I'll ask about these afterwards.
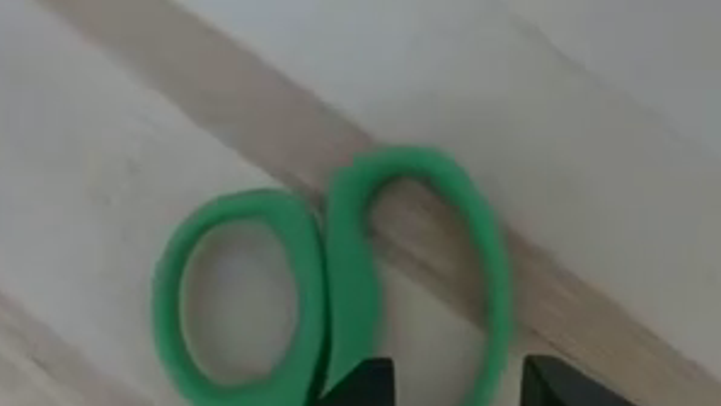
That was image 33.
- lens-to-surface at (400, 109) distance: 5.0 inches
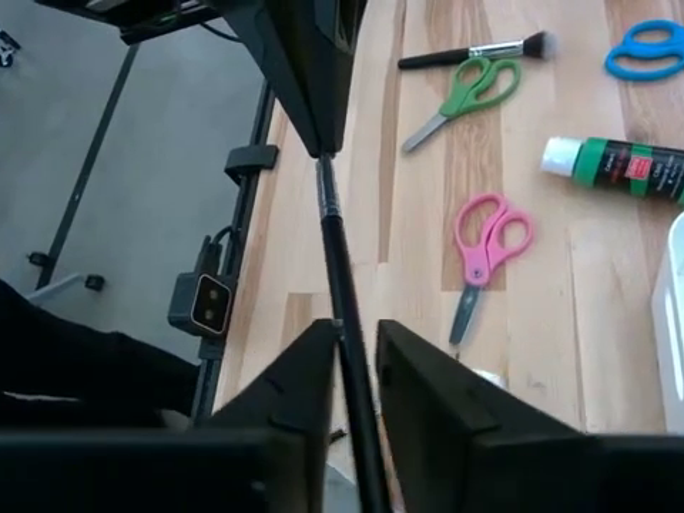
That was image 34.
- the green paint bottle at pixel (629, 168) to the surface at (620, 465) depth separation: 11.2 inches
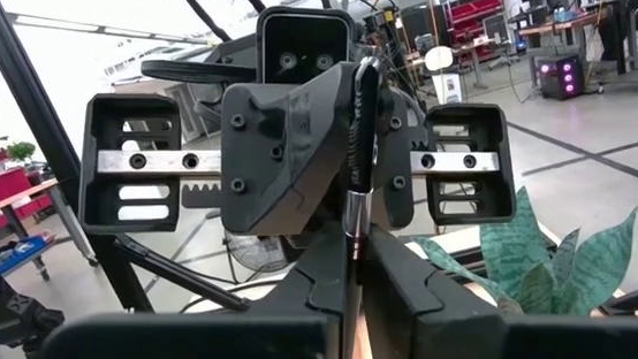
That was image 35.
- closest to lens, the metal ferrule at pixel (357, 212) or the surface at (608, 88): the metal ferrule at pixel (357, 212)
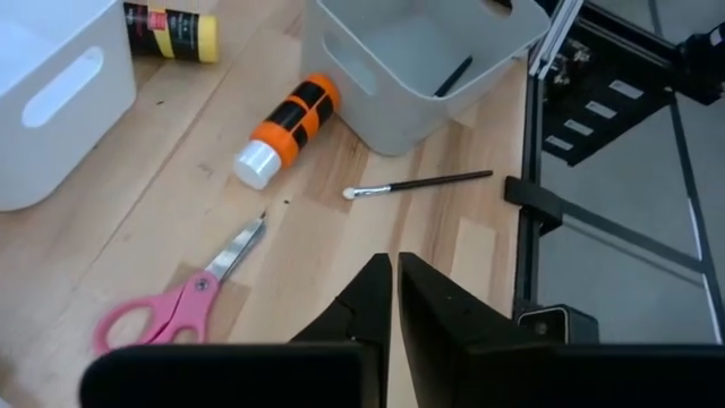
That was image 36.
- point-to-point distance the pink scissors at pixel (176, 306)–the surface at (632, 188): 81.3 inches
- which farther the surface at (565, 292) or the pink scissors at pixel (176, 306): the surface at (565, 292)
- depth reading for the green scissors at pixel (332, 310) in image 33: 4.9 inches
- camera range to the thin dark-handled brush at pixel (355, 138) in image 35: 3.6 inches
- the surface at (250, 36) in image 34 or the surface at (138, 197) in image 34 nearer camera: the surface at (250, 36) in image 34
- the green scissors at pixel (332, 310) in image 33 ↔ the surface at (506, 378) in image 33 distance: 1.2 inches
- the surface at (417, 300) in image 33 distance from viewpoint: 5.0 inches
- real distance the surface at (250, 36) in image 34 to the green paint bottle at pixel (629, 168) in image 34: 10.9 inches
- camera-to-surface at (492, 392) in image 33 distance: 4.8 inches
